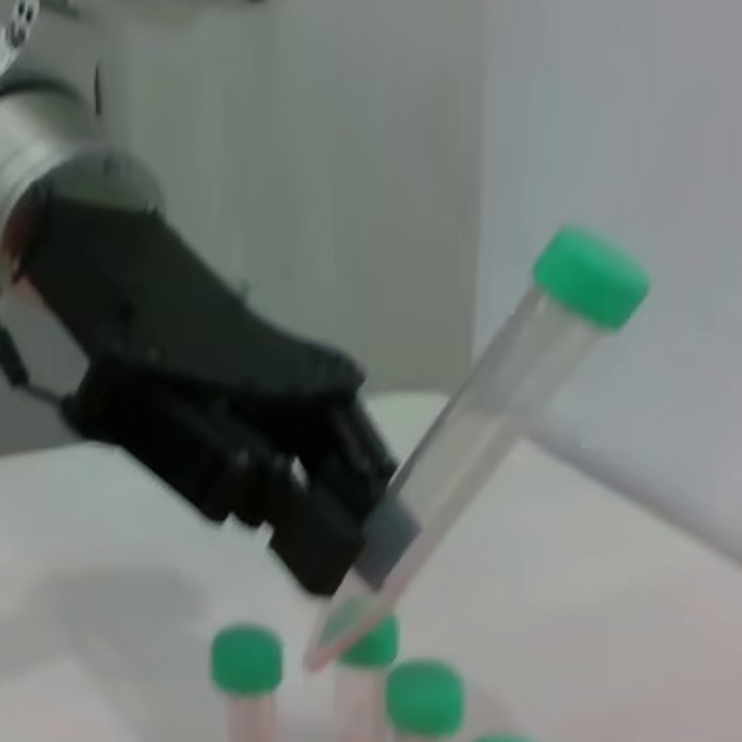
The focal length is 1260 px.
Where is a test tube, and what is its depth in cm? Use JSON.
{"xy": [424, 688], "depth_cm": 33.9}
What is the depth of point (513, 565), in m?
0.671
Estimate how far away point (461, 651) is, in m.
0.593
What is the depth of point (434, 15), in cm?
118.3
